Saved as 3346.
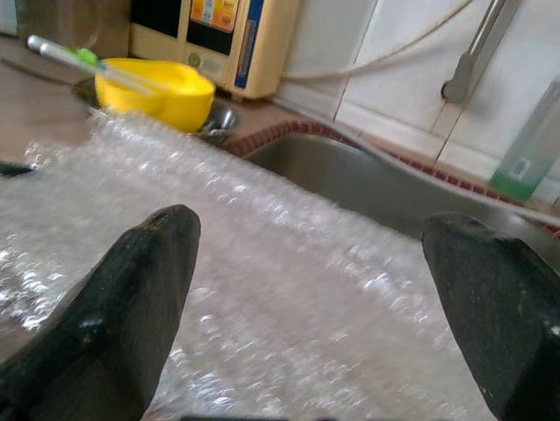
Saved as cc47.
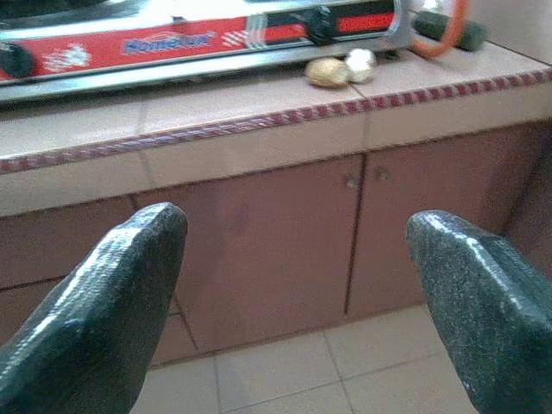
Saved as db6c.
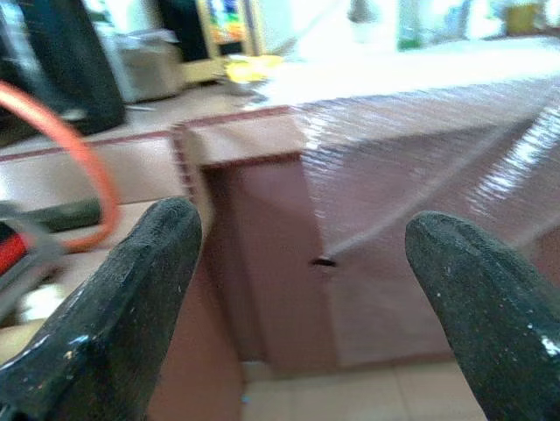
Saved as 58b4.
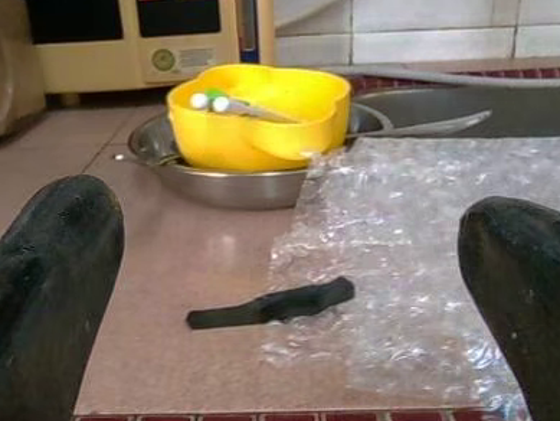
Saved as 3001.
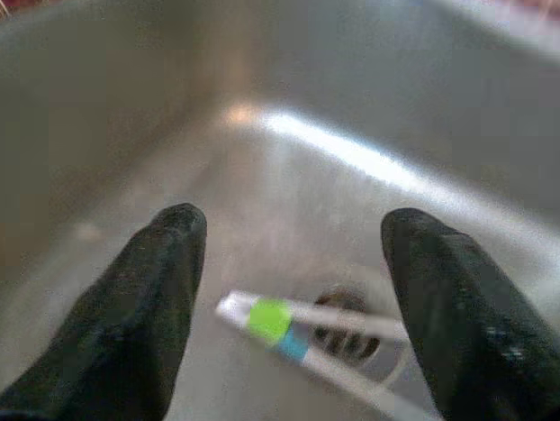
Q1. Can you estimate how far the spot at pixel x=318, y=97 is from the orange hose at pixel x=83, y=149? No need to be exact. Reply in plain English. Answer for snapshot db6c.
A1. Estimated: 0.34 metres.

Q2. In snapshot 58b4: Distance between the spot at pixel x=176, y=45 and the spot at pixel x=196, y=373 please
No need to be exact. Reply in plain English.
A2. I'd say 0.36 metres.

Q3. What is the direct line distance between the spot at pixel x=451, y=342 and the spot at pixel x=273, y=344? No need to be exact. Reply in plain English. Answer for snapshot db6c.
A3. Approximately 0.88 metres.

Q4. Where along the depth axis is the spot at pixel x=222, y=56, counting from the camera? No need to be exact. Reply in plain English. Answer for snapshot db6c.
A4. Approximately 0.90 metres.

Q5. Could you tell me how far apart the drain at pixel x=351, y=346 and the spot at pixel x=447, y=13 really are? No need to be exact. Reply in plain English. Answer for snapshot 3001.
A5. About 0.22 metres.

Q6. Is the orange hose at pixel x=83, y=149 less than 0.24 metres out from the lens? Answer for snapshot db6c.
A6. No.

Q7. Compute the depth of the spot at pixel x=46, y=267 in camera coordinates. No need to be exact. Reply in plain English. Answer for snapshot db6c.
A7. It's about 0.41 metres away.

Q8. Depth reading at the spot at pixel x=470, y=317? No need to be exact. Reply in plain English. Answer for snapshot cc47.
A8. 0.07 metres or so.

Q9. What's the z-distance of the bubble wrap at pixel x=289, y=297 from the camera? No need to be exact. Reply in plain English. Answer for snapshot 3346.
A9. Maybe 0.17 metres.

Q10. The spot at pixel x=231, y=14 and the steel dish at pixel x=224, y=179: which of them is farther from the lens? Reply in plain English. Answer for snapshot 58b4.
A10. The spot at pixel x=231, y=14, I'd say.

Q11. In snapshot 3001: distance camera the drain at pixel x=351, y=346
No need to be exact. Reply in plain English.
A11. That's 0.25 metres.

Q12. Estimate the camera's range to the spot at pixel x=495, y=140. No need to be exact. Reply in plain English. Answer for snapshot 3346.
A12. Roughly 0.56 metres.

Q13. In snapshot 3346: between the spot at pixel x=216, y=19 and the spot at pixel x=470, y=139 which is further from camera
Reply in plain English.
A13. Farther: the spot at pixel x=470, y=139

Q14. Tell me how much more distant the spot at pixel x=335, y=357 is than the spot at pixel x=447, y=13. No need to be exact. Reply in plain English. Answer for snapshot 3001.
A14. The gap is 0.03 metres.

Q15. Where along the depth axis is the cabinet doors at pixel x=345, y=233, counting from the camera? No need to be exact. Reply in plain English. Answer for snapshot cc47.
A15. 0.67 metres.

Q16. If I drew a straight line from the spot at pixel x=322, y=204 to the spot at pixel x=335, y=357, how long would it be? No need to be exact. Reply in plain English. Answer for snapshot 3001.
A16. Around 0.12 metres, point to point.

